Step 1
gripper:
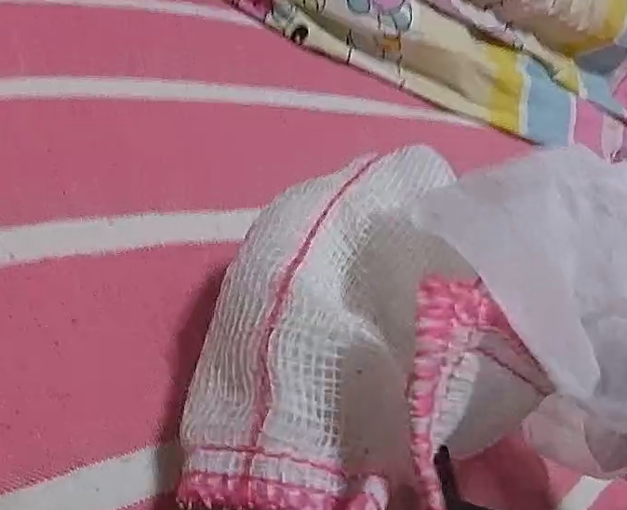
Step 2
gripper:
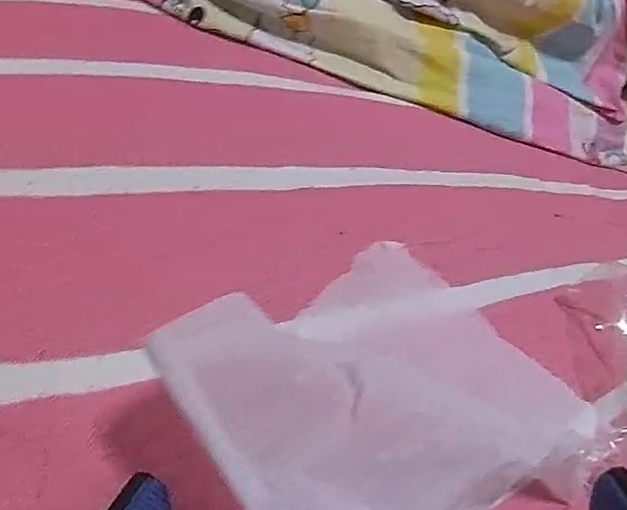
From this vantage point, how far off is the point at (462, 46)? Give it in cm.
34.0cm
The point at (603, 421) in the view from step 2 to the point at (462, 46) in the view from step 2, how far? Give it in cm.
24.4cm
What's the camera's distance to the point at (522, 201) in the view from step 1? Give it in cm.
11.2cm
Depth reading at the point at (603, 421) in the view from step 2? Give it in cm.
20.1cm
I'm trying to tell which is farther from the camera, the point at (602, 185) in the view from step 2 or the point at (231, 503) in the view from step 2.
The point at (602, 185) in the view from step 2
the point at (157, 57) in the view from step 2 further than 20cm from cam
Yes
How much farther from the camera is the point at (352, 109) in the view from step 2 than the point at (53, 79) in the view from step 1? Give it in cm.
10.4cm
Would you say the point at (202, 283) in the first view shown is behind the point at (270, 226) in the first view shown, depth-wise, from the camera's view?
Yes
